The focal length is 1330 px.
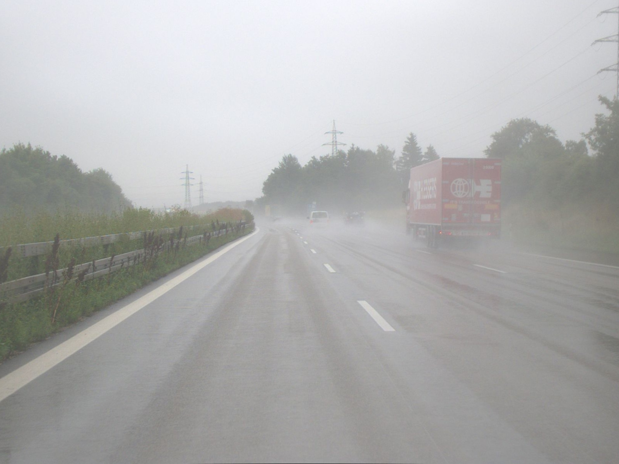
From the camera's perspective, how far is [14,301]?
1508 cm

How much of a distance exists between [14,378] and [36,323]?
11.3 feet

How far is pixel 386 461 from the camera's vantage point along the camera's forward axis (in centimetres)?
815

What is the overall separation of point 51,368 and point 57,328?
2.86 m

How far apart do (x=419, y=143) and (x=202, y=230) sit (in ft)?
38.3

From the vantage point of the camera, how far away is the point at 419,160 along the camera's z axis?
56560 millimetres

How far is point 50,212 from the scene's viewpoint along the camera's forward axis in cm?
2171

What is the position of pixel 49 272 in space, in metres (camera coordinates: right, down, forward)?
(-3.80, 0.59, 19.36)

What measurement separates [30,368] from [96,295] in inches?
288

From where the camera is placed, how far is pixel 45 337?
15605 mm

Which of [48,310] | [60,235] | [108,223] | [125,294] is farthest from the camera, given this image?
[108,223]

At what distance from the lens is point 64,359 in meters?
13.9

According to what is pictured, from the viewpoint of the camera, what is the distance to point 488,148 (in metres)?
56.3

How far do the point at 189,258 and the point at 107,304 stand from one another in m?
17.4

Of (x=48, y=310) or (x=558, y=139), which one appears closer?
(x=48, y=310)

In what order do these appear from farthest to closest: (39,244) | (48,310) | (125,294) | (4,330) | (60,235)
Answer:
1. (125,294)
2. (60,235)
3. (39,244)
4. (48,310)
5. (4,330)

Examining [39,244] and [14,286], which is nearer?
[14,286]

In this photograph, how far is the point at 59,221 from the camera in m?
22.0

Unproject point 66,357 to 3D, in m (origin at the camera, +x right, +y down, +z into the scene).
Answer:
(-2.60, 1.33, 14.16)

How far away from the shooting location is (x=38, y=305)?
17.3 metres

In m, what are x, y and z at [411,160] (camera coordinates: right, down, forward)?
(4.34, -3.05, 56.60)

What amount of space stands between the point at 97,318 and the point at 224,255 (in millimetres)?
27766

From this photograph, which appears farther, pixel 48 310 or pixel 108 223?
pixel 108 223
